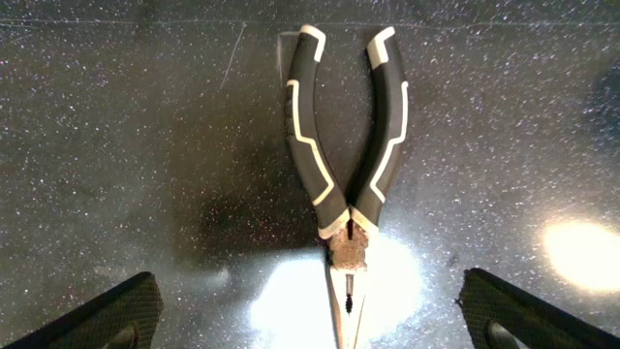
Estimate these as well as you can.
how far left-right is the pliers at pixel <347, 222> relative to the hand
In mm, please. Leave out the unit. Use signs: + is right. 17
From the fingertips, how far forward (along the gripper axis) is the pliers at pixel <347, 222>? In mm, please. Leave out the unit. 51
